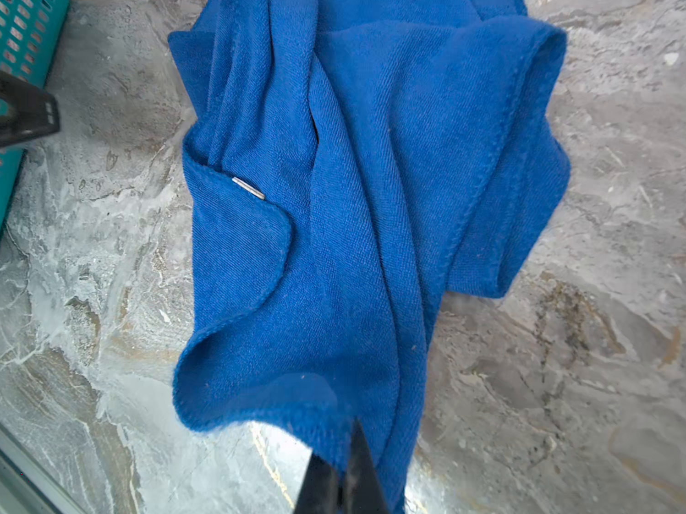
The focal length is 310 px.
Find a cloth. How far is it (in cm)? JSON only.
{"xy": [369, 101], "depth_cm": 15.5}
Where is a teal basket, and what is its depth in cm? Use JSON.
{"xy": [2, 27], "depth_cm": 26.0}
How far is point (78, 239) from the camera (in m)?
0.24
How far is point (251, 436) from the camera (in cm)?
17.0
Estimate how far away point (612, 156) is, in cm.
14.1
